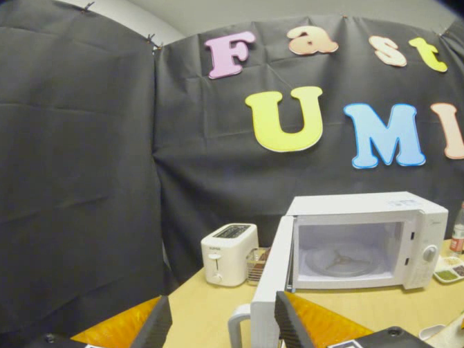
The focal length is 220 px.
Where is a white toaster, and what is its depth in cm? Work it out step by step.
Position in the image: (228, 244)
Endpoints: (202, 254), (247, 254)
Size in the image = 247 − 202 = 45 px
Actual size ≈ 14.4 cm
Distance = focal length × actual size ÷ size in the image = 220 × 14.4 ÷ 45 = 70.4 cm
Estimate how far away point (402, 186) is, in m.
0.717
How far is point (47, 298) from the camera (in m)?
0.523
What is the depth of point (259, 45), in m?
0.886
